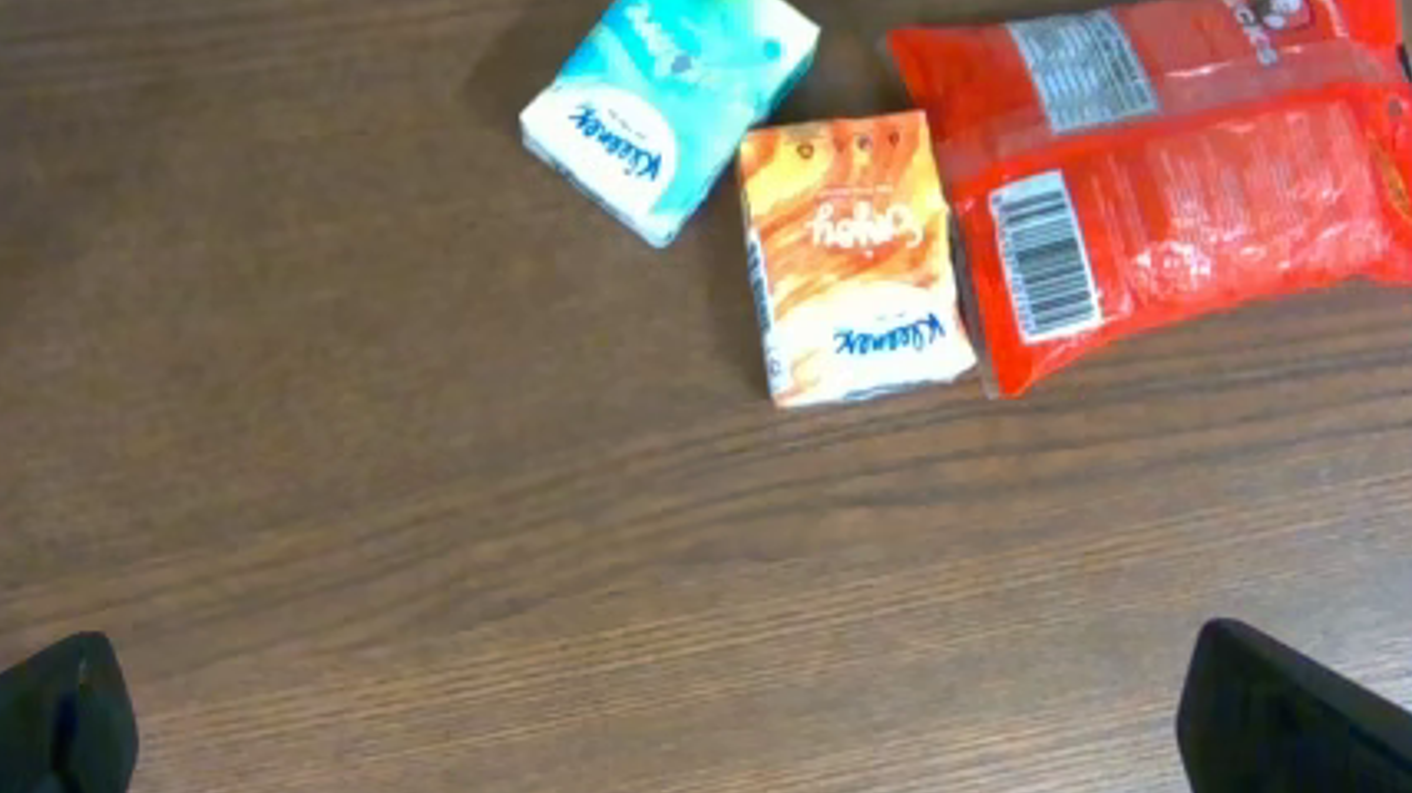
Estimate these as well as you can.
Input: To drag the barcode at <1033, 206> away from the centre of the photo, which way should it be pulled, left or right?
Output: Right.
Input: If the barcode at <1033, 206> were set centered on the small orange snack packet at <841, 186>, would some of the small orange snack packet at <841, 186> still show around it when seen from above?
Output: Yes.
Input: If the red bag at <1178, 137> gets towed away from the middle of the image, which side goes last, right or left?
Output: Left.
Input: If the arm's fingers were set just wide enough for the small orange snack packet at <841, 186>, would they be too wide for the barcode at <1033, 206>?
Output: Yes.
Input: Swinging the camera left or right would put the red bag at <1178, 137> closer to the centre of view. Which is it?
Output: Right.
